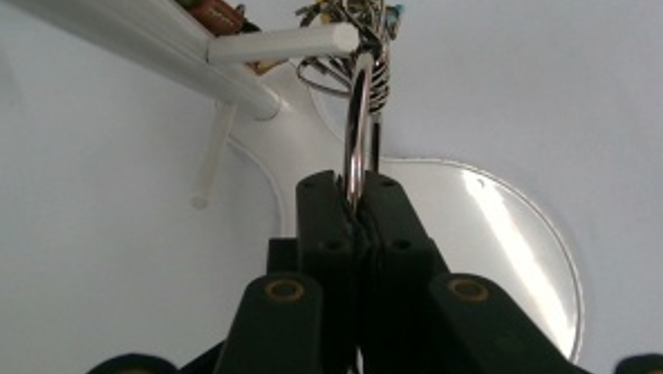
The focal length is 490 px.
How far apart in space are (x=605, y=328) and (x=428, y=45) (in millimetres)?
184

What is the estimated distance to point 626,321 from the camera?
0.275 m

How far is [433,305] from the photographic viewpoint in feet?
0.238

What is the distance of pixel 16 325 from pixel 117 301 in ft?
0.242

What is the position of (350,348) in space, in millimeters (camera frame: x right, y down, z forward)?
(3, 28, 84)

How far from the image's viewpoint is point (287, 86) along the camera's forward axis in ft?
0.891

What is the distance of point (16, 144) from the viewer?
0.298 metres

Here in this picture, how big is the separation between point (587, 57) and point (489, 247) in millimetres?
116

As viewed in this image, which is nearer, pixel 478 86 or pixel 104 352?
pixel 478 86

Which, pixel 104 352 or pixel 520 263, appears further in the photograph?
pixel 104 352

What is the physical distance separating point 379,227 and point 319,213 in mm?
13

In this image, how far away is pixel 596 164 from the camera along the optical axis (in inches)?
10.68

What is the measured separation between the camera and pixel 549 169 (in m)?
0.273

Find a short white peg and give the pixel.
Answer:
[283, 43]

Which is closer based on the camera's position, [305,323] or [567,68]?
[305,323]

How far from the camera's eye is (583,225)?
27.4 cm

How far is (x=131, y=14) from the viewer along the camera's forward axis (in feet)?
0.323

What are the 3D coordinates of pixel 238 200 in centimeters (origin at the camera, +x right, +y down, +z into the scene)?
(-5.6, 0.8, 28.8)
